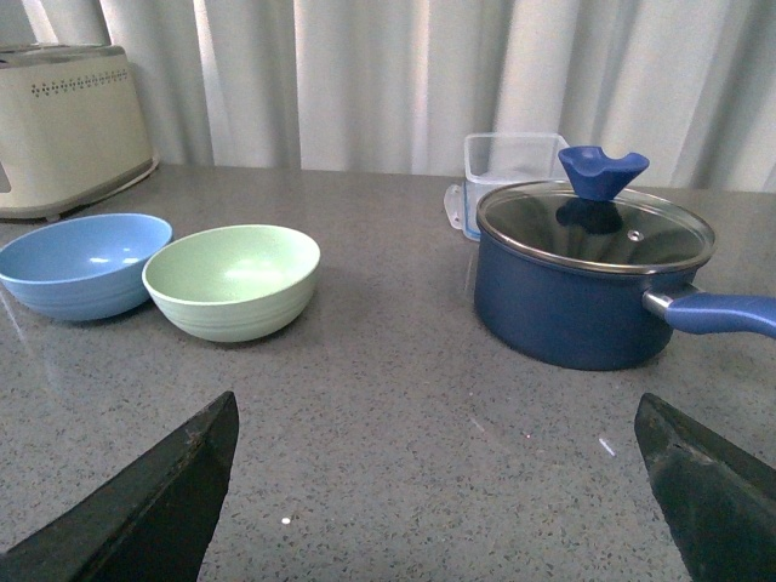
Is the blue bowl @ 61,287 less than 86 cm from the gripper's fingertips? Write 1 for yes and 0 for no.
1
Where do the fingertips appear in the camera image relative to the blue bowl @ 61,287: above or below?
below
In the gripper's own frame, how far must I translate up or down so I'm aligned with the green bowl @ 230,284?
14.0 cm down
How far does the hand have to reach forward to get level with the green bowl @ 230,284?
approximately 30.9 cm
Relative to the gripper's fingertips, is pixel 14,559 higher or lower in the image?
lower
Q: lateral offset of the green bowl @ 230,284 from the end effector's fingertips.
15.2 cm to the left
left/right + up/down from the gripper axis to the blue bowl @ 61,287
25.2 cm to the left / 10.2 cm down
